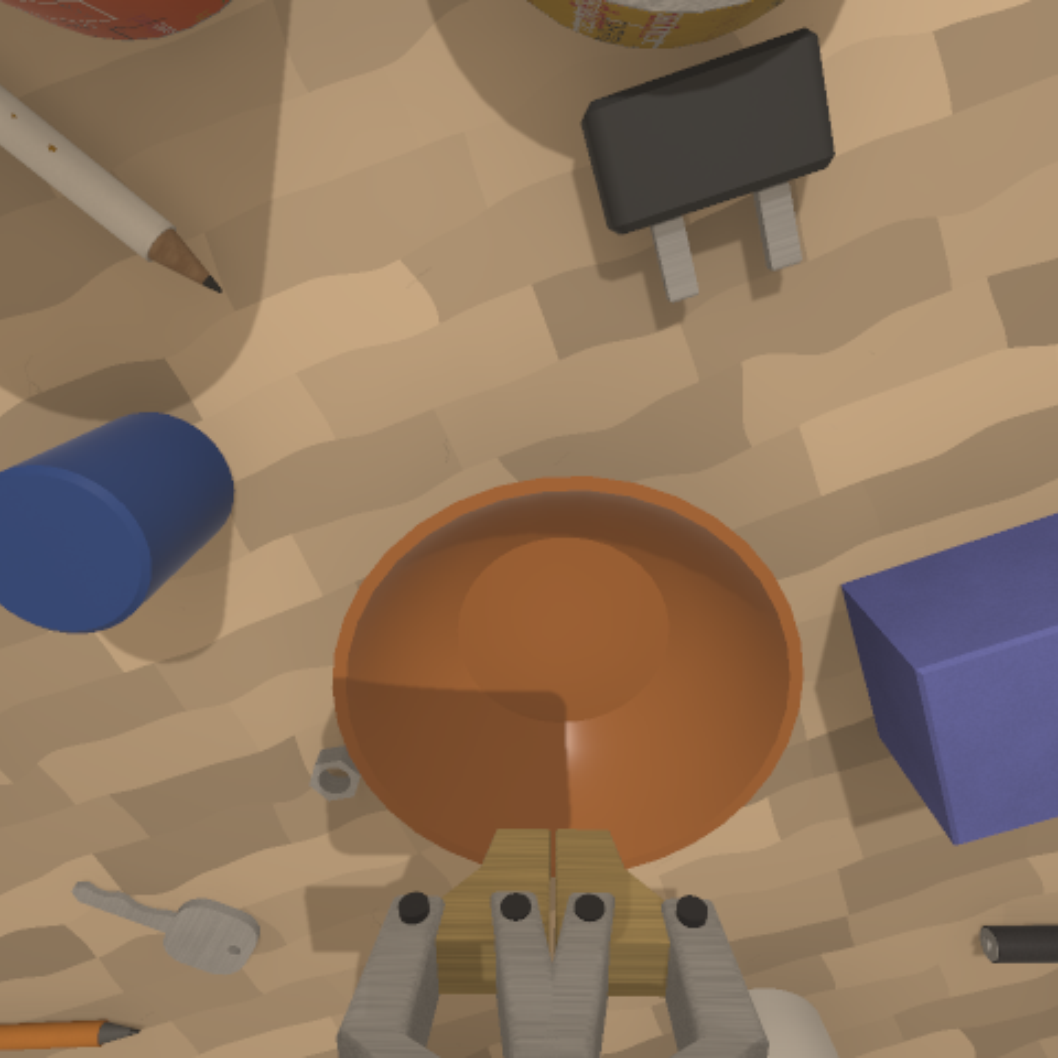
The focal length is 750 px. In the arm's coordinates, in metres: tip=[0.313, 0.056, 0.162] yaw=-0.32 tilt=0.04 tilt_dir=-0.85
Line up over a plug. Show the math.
Plug: pixel (713, 148)
Where the gripper would land: (545, 645)
Gap right in the picture ~ 0.032 m
Gap up in the picture ~ 0.115 m
Picture right, in the arm's axes = (cos(yaw), sin(yaw)) = (cos(-0.32), sin(-0.32)) = (0.949, -0.315)
Picture up, in the arm's axes = (-sin(yaw), cos(yaw)) = (0.315, 0.949)
Move = gap right * picture right + gap up * picture up = 0.032 * (0.949, -0.315) + 0.115 * (0.315, 0.949) = (0.067, 0.099) m
Goal = tip + move = (0.313, 0.056) + (0.067, 0.099) = (0.380, 0.155) m
Distance to move = sqrt(0.067**2 + 0.099**2) = 0.120 m
Lined up before moving (within 0.02 m)? 0.120 >= 0.02, so no
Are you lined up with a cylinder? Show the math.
Cylinder: pixel (98, 521)
Where the gripper would land: (545, 645)
Gap right in the picture ~ -0.083 m
Gap up in the picture ~ 0.051 m
Picture right, in the arm's axes = (cos(yaw), sin(yaw)) = (cos(-0.32), sin(-0.32)) = (0.949, -0.315)
Picture up, in the arm's axes = (-sin(yaw), cos(yaw)) = (0.315, 0.949)
Move = gap right * picture right + gap up * picture up = -0.083 * (0.949, -0.315) + 0.051 * (0.315, 0.949) = (-0.063, 0.075) m
Goal = tip + move = (0.313, 0.056) + (-0.063, 0.075) = (0.250, 0.131) m
Distance to move = sqrt((-0.063)**2 + 0.075**2) = 0.098 m
Lined up (within 0.02 m)? 0.098 >= 0.02, so no
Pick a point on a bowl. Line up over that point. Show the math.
Bowl: pixel (567, 668)
Where the gripper would land: (545, 645)
Gap right in the picture ~ 0.006 m
Gap up in the picture ~ -0.008 m
Picture right, in the arm's axes = (cos(yaw), sin(yaw)) = (cos(-0.32), sin(-0.32)) = (0.949, -0.315)
Picture up, in the arm's axes = (-sin(yaw), cos(yaw)) = (0.315, 0.949)
Move = gap right * picture right + gap up * picture up = 0.006 * (0.949, -0.315) + (-0.008) * (0.315, 0.949) = (0.003, -0.009) m
Goal = tip + move = (0.313, 0.056) + (0.003, -0.009) = (0.316, 0.047) m
Distance to move = sqrt(0.003**2 + (-0.009)**2) = 0.009 m
Lined up before moving (within 0.02 m)? 0.009 < 0.02, so yes
